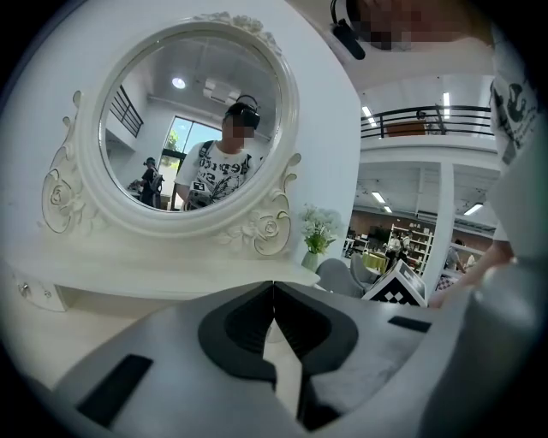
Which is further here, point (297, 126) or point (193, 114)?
point (297, 126)

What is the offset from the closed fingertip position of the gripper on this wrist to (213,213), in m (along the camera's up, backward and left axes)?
(0.064, -0.147, 0.137)

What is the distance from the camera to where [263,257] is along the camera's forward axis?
0.350m

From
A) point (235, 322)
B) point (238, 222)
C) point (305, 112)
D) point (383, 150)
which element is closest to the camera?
point (235, 322)

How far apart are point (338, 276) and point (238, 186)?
73.5 centimetres

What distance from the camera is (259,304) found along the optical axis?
8.0cm

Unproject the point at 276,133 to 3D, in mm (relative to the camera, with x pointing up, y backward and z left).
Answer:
(237, -320, -3)

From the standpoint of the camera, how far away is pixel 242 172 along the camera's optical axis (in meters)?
0.299

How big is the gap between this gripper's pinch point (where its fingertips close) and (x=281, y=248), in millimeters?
273

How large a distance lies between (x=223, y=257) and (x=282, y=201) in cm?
21.5

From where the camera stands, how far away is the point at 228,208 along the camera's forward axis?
0.891 feet

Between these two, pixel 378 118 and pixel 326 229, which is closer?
pixel 326 229

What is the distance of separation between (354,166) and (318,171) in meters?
0.425

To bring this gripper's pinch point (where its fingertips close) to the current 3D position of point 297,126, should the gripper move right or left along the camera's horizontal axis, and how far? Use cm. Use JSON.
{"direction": "right", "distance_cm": 5.9}

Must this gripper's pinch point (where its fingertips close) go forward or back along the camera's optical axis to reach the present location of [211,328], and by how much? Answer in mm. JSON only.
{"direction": "back", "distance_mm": 65}

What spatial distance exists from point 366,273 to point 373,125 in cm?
344.8

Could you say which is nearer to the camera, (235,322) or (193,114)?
(235,322)

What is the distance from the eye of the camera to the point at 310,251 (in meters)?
0.420

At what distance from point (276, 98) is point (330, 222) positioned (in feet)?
1.334

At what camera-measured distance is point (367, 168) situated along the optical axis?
273.0cm

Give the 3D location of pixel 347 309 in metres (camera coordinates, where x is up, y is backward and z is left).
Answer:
(-0.051, -0.058, -0.041)

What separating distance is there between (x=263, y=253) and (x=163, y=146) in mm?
358

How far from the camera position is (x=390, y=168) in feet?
7.393

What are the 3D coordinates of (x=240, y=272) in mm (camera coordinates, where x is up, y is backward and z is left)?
(-123, -277, 79)

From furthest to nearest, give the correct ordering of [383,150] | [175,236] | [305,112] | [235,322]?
1. [383,150]
2. [305,112]
3. [175,236]
4. [235,322]

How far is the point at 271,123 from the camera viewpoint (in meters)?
0.319

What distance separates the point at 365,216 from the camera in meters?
5.041
